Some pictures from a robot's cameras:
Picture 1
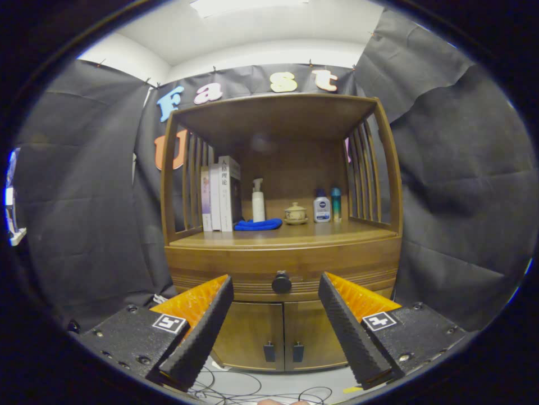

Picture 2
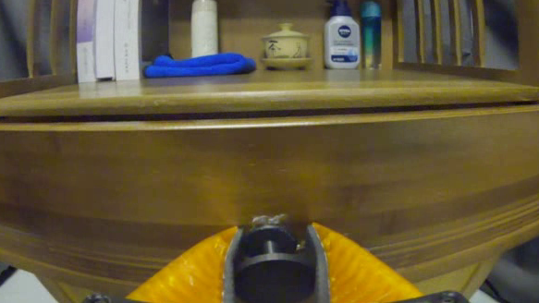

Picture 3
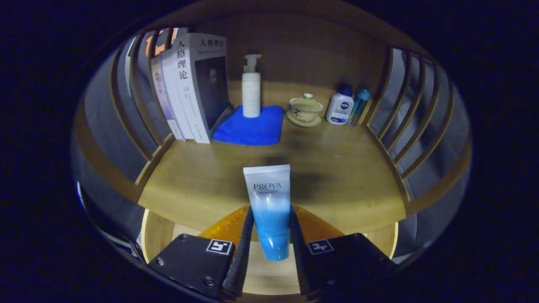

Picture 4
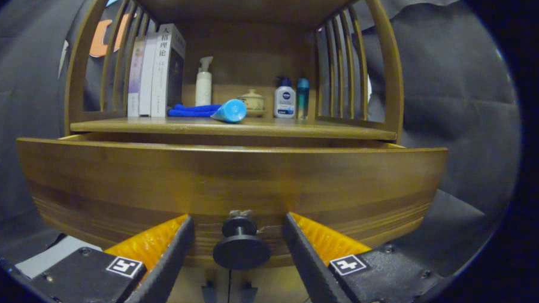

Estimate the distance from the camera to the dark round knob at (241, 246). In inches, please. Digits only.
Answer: 4.2
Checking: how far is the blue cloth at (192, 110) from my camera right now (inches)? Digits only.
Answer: 15.5
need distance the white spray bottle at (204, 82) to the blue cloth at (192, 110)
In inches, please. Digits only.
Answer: 5.2
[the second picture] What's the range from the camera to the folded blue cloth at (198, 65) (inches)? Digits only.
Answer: 14.4
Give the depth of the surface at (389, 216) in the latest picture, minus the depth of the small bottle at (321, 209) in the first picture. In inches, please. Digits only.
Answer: -17.9
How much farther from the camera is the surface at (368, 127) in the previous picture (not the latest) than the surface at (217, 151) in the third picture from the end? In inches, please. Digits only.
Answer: 7.1
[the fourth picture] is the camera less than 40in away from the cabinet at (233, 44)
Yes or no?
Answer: Yes
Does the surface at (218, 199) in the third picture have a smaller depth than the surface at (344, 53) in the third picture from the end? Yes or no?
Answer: Yes
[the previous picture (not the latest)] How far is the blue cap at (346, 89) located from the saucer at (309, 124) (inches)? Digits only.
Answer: 5.6
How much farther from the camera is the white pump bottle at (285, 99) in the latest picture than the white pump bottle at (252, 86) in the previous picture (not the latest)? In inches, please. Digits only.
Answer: 11.1
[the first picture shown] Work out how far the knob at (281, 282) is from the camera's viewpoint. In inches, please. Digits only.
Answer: 11.5
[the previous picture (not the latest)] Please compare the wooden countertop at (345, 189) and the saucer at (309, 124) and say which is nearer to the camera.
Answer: wooden countertop
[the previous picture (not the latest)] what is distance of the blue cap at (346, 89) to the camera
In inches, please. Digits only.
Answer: 10.1
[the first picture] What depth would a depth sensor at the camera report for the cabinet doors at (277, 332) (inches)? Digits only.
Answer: 12.6
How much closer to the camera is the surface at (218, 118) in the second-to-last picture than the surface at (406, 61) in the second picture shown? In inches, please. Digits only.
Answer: 7.5
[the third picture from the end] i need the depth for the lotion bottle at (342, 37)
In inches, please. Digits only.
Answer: 17.8
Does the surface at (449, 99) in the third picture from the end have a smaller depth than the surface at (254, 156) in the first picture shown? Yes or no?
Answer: Yes
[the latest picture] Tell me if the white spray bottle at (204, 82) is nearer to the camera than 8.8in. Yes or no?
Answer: No
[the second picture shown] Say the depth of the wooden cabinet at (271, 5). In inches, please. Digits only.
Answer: 18.1
